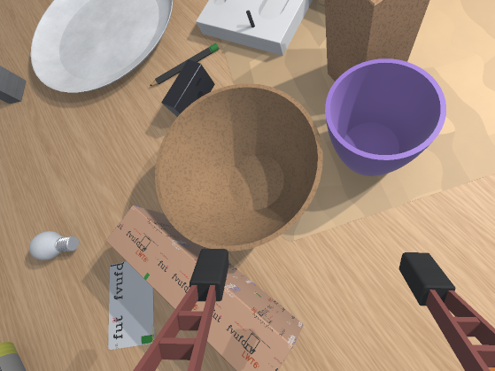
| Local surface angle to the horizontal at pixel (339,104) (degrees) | 84 |
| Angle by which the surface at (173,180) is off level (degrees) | 67 |
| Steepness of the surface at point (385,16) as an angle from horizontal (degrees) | 90 |
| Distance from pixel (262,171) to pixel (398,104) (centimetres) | 15 |
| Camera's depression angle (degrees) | 68 |
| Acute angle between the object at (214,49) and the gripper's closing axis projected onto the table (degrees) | 28 |
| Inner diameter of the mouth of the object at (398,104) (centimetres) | 8 |
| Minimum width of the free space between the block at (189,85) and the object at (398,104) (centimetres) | 17 |
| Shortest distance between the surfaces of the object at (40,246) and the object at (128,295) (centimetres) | 5 |
